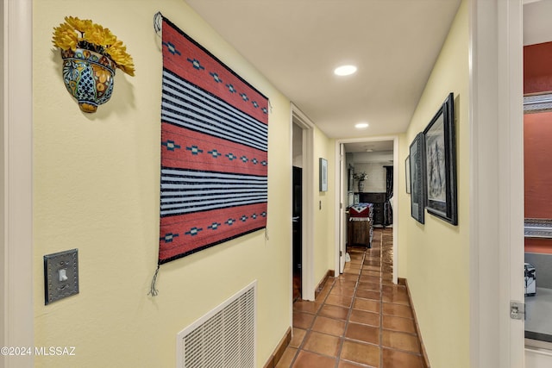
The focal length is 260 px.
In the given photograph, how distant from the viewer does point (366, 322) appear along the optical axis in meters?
2.74

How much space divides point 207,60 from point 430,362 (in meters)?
2.50

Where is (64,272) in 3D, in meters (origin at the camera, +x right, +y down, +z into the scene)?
(-0.58, 0.24, 0.71)

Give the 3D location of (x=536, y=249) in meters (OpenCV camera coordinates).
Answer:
(1.23, 0.31, 1.24)

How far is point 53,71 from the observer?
695 mm

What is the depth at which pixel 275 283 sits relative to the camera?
2176mm

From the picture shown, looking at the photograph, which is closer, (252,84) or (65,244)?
(65,244)

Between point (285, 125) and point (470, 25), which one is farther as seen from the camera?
point (285, 125)

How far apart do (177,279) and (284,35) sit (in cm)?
133

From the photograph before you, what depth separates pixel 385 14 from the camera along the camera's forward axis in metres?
1.22

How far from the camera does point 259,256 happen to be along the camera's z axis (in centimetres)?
188

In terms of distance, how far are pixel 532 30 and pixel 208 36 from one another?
1435mm

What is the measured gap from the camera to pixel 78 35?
712mm

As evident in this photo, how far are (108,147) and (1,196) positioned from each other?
29 centimetres

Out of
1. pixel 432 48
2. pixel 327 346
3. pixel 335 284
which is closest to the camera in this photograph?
pixel 432 48

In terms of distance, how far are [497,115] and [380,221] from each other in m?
8.90

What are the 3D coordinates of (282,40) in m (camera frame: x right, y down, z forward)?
(0.04, -0.80, 1.44)

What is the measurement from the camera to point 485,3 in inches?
37.9

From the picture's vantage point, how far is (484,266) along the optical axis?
3.21 feet

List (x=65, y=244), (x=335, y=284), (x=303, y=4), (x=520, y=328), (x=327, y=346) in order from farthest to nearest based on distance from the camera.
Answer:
1. (x=335, y=284)
2. (x=327, y=346)
3. (x=303, y=4)
4. (x=520, y=328)
5. (x=65, y=244)

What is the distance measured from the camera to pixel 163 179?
1037 mm

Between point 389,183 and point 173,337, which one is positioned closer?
point 173,337

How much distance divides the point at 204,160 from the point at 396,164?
11.2ft
